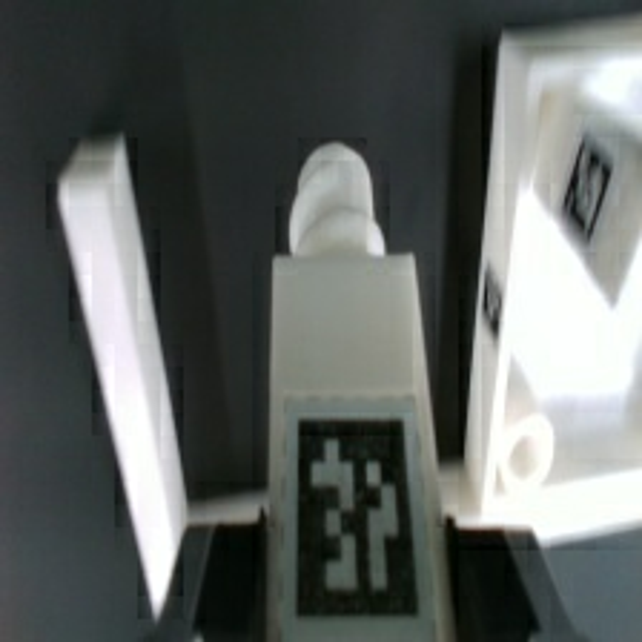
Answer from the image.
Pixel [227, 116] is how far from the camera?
~22.5 cm
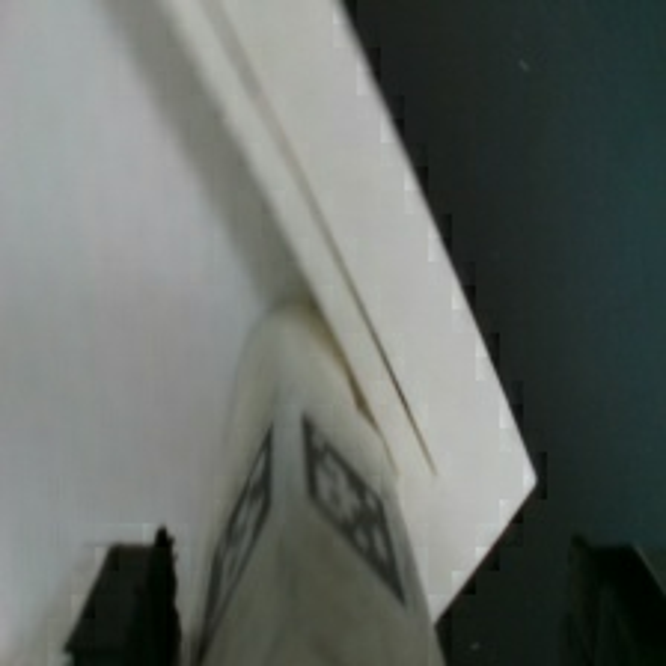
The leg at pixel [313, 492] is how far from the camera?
~7.5 cm
